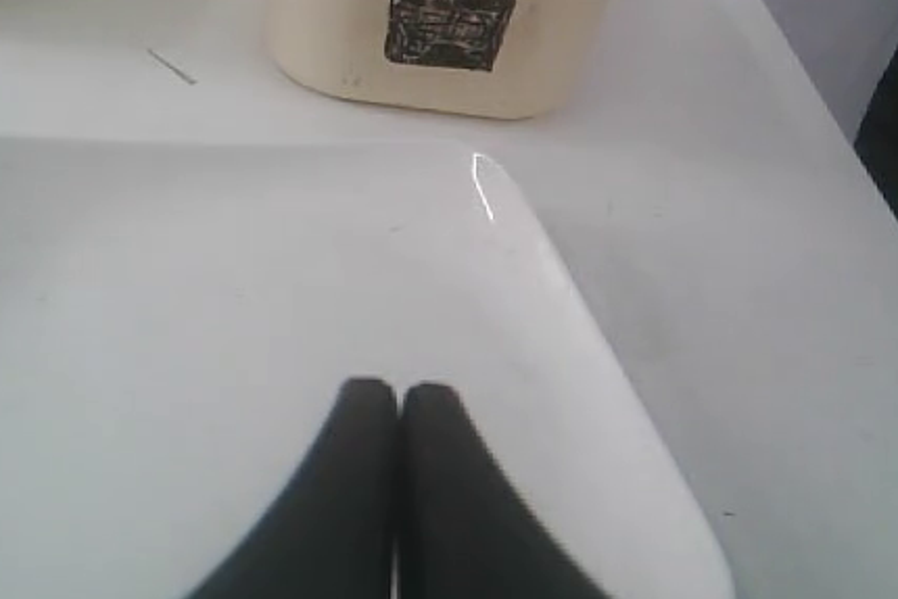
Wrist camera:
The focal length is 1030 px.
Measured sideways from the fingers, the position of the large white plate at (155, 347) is 7.9 centimeters to the left.
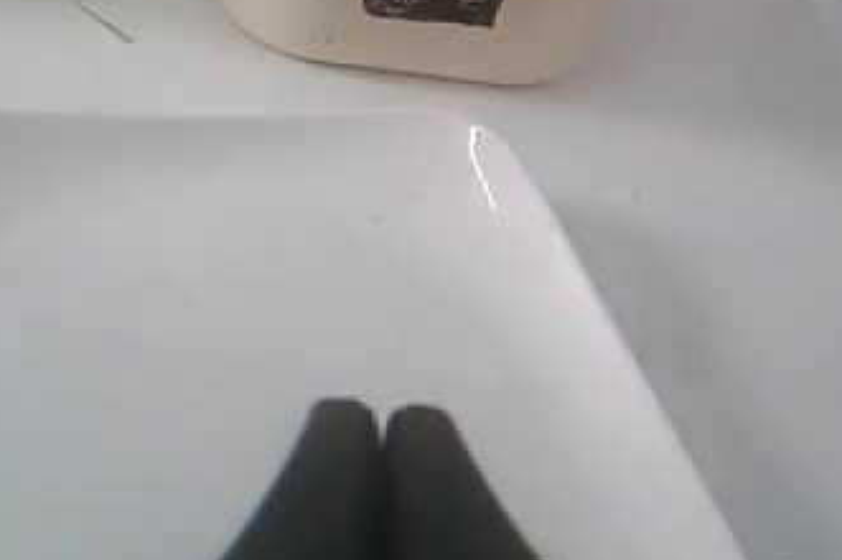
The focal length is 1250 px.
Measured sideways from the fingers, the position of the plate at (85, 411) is 7.6 centimeters to the left.
